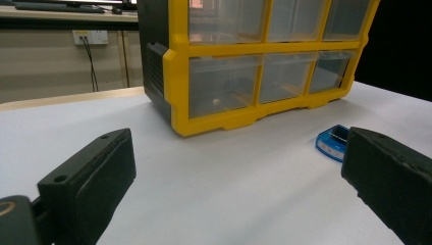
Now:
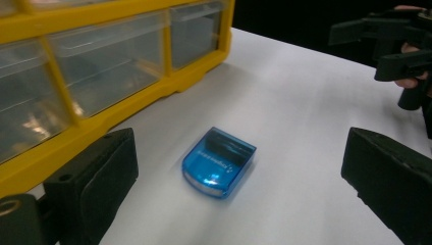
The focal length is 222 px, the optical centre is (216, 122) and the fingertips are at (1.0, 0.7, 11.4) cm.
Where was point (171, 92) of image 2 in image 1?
[304, 106]
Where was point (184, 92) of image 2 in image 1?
[311, 110]
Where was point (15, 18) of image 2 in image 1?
[259, 44]
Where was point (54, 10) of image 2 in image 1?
[272, 43]
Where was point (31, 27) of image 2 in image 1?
[263, 48]
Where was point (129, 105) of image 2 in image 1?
[280, 105]
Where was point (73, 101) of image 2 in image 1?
[258, 91]
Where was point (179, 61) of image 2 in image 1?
[312, 88]
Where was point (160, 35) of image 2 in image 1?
[308, 66]
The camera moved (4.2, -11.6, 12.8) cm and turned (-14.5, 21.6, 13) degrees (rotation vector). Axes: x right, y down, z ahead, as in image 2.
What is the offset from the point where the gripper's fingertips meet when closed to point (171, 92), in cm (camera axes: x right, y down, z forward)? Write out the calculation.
Same point in image 1: (304, 106)
Lens distortion: small
With the camera's turn undone = (304, 106) rotated by (14.5, -21.6, -13) degrees = (207, 40)
Disparity in y = 40 - 92 = -52 px
Pixels from centre = 40 - 122 = -82 px
Depth = (focal length * move down - pixels from centre * move ahead) / disparity = (222 * (-11.6) - (-82) * 12.8) / (-52) = (-2575.2 - (-1049.6)) / (-52) = -1525.6 / (-52) = 29.3 cm
Right of the camera = (x - centre x) * depth / focal length = (171 - 216) * 29.3 / 222 = -5.9 cm
Down from the camera = (y - centre y) * depth / focal length = (92 - 122) * 29.3 / 222 = -4.0 cm
Offset = (right, down, depth) - fingertips = (-5.9, -4.0, 29.3) - (1.0, 0.7, 11.4) = (-6.9, -4.7, 17.9) cm
If I closed now, would that point be between the fingertips? no
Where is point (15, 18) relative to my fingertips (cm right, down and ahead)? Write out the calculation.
Same point in image 1: (259, 44)
Lens distortion: small
With the camera's turn undone = (259, 44) rotated by (14.5, -21.6, -13) degrees = (146, -28)
Disparity in x = 146 - 15 = 131 px
Pixels from centre = 146 - 216 = -70 px
Depth = (focal length * move right - pixels from centre * move ahead) / disparity = (222 * 4.2 - (-70) * 12.8) / 131 = (932.4 - (-896)) / 131 = 1828.4 / 131 = 14.0 cm
Right of the camera = (x - centre x) * depth / focal length = (15 - 216) * 14.0 / 222 = -12.7 cm
Down from the camera = (y - centre y) * depth / focal length = (18 - 122) * 14.0 / 222 = -6.6 cm
Offset = (right, down, depth) - fingertips = (-12.7, -6.6, 14.0) - (1.0, 0.7, 11.4) = (-13.7, -7.3, 2.6) cm
If I closed now, would that point be between the fingertips? no
